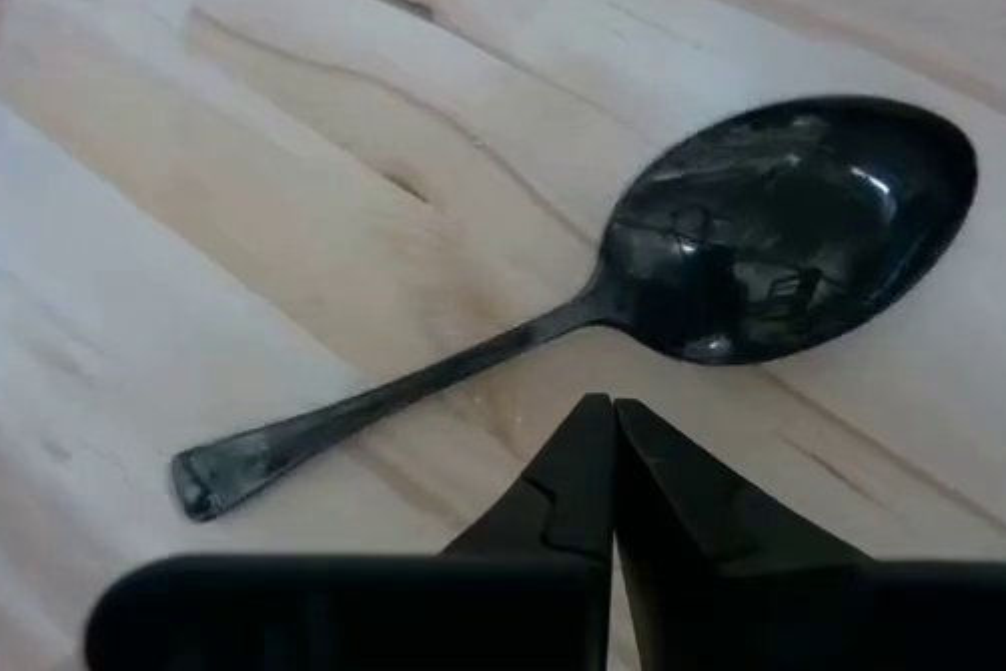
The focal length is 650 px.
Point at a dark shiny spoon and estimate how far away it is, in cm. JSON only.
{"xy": [786, 221], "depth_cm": 11.1}
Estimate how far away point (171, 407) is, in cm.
17.7
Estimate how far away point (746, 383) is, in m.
0.13
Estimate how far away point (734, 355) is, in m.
0.12
